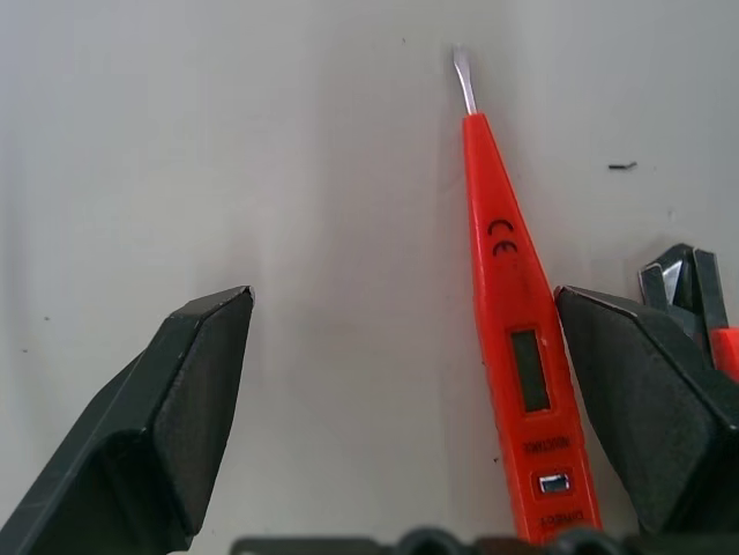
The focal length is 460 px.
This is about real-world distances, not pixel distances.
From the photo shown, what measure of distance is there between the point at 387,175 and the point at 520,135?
34mm

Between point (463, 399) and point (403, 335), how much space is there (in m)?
0.020

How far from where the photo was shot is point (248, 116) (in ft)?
0.369

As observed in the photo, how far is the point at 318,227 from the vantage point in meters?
0.111

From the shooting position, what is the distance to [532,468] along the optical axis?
9.3 cm

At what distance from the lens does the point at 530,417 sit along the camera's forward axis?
0.310 ft

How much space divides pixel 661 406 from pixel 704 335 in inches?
1.82

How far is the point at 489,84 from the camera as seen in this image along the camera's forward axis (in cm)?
11.1

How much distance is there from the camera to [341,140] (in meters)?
0.112

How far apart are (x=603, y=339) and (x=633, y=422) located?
0.60 inches

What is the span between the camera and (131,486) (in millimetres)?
61

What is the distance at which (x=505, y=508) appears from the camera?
0.340 feet

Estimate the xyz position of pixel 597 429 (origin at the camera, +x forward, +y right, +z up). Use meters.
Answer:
(0.083, 0.042, -0.028)

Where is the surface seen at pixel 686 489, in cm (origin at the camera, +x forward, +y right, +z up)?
(6.2, 4.4, -2.9)

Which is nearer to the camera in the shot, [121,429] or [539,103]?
[121,429]

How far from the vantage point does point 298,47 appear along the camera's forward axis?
0.113m

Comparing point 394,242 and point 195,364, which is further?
point 394,242

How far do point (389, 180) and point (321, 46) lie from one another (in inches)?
1.50

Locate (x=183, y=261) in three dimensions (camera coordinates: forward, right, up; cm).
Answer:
(11.0, -4.5, 0.4)

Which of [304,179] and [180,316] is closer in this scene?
[180,316]

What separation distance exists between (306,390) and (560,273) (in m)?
0.066
